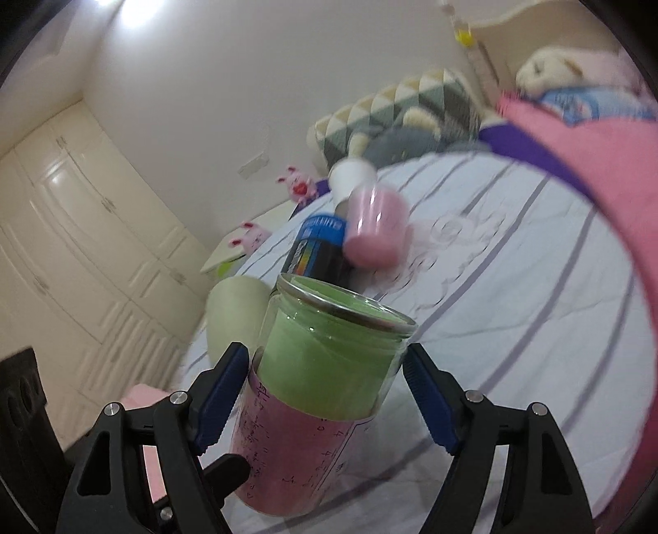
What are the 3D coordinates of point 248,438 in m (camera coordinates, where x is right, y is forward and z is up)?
(-0.033, 0.092, -0.069)

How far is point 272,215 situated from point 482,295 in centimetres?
143.1

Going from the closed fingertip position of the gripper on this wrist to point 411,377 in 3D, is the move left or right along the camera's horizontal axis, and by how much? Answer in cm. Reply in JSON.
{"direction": "right", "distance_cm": 3.8}

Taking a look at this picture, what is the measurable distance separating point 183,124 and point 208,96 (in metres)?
0.275

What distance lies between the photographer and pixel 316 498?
0.090 metres

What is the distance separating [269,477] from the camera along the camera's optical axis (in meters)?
0.085

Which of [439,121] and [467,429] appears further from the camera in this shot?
[439,121]

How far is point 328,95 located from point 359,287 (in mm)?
1083

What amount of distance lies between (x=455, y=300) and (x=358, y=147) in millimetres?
828

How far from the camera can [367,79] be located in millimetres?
826

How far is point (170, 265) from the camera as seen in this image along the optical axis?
1.682 metres

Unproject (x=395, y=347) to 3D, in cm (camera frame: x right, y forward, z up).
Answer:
(2.7, 9.3, -2.6)

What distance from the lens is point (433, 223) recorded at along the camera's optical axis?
0.815 ft

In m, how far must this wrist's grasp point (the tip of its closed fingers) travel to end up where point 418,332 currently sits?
0.084

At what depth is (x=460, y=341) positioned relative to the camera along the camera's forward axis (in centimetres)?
15.2

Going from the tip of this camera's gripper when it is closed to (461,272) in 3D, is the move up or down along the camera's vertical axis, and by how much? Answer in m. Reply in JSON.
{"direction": "up", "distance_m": 0.044}

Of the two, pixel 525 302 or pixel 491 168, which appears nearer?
pixel 525 302

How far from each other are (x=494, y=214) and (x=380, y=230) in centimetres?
12.1

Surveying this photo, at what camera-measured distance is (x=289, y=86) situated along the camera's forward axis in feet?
3.003

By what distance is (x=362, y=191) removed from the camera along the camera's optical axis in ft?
0.805

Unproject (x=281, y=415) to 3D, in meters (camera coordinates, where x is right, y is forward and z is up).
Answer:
(-0.017, 0.087, -0.052)

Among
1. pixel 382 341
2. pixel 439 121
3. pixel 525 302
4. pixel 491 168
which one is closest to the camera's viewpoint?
pixel 382 341

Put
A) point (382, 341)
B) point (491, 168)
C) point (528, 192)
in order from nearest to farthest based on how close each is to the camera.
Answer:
1. point (382, 341)
2. point (528, 192)
3. point (491, 168)

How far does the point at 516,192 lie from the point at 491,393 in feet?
0.691

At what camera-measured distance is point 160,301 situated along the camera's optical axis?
1573mm

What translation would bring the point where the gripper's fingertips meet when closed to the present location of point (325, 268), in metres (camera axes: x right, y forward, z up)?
(0.000, 0.096, 0.048)
